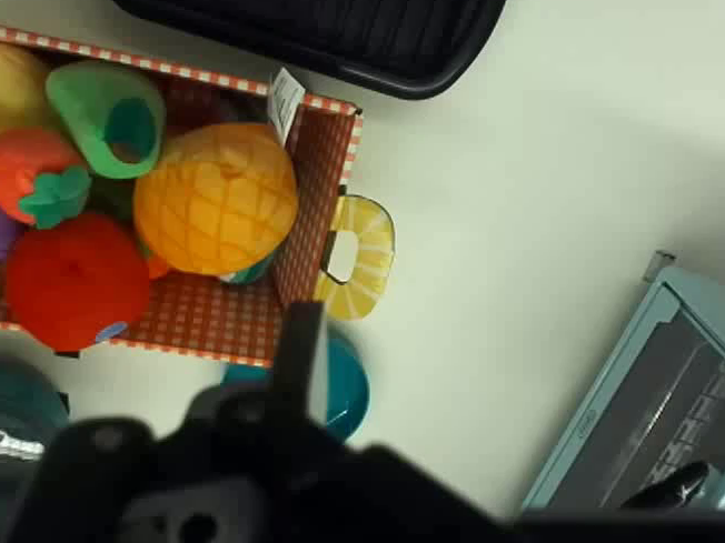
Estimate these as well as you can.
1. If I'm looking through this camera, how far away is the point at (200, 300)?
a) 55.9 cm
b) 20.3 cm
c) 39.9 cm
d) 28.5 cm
a
